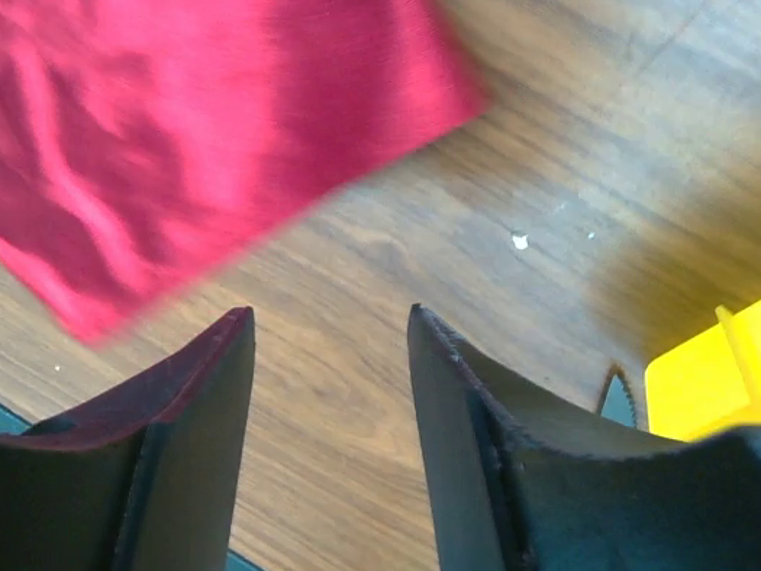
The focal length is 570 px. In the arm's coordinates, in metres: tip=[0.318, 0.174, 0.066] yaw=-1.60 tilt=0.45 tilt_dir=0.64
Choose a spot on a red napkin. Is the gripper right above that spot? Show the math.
Red napkin: pixel (125, 80)
Where the gripper would land: (378, 221)
Gap right in the picture ~ -0.092 m
Gap up in the picture ~ 0.042 m
Picture right, in the arm's axes = (cos(yaw), sin(yaw)) = (cos(-1.60), sin(-1.60)) = (-0.029, -1.000)
Picture up, in the arm's axes = (-sin(yaw), cos(yaw)) = (1.000, -0.029)
Move = gap right * picture right + gap up * picture up = -0.092 * (-0.029, -1.000) + 0.042 * (1.000, -0.029) = (0.045, 0.091) m
Target = tip + move = (0.318, 0.174) + (0.045, 0.091) = (0.363, 0.265) m
Length of the move = sqrt(0.045**2 + 0.091**2) = 0.102 m
Lined up (within 0.02 m)? 0.102 >= 0.02, so no
